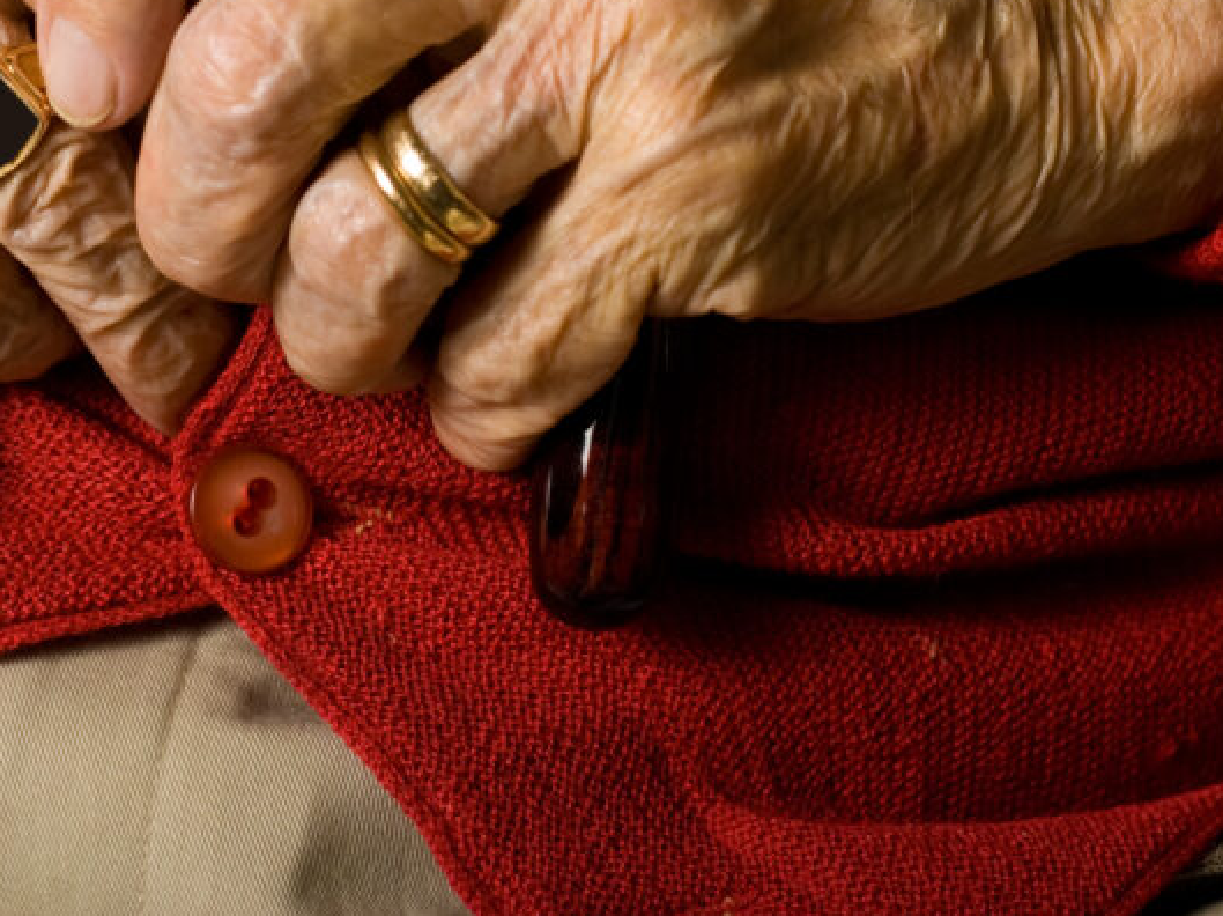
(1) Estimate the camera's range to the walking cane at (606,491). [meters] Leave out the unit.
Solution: 0.355
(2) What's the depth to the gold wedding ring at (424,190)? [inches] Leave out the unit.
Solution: 13.2
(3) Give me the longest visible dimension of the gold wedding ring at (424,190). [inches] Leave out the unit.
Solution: 0.8
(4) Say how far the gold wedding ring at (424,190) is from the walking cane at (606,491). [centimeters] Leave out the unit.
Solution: 5.3
